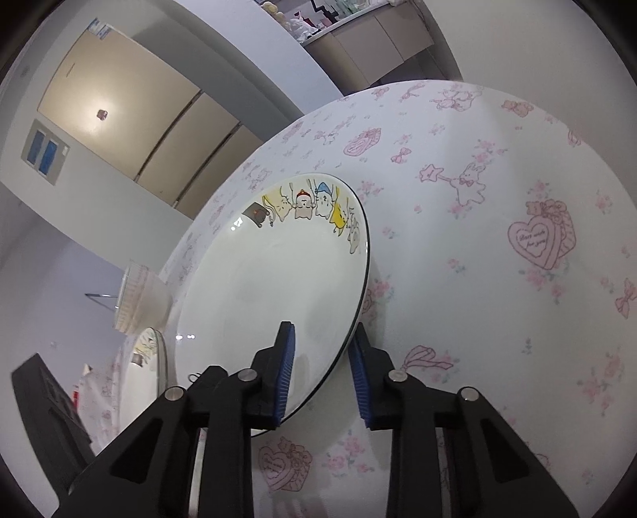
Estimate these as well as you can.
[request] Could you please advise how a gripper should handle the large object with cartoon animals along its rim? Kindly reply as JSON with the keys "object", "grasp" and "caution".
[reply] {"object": "large white plate", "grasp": "pinch the rim with one finger above and one below", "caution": "grip gently and keep it level, as it may be breakable and slippery"}
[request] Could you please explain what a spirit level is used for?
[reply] A spirit level is used to check whether a surface is perfectly horizontal or vertical.
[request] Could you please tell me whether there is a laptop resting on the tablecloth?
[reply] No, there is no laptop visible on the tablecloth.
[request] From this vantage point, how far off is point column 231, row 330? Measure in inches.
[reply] 7.7 inches
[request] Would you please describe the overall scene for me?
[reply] A two-fingered black gripper reaches toward a white, dark-rimmed plate decorated with cartoon animals, on a table covered with a white cloth printed in pink. Another piece of tableware and a pale, ridged container sit to the left. Beige cabinets and pale walls appear in the tilted background.
